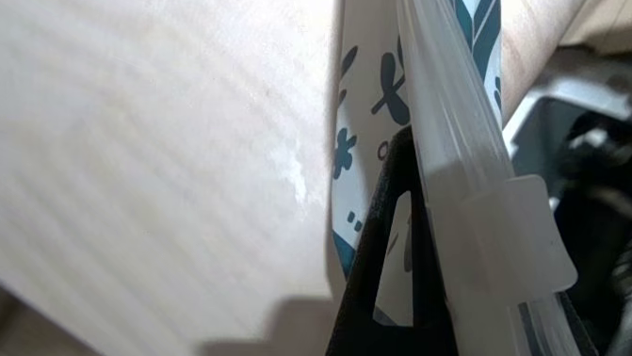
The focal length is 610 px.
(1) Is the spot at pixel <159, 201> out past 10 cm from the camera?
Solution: yes
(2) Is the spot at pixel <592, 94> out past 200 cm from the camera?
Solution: no
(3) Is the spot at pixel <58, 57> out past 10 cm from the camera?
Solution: yes
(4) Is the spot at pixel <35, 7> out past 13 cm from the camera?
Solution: yes
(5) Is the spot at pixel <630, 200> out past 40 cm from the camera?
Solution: yes
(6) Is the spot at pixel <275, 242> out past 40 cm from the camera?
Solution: no
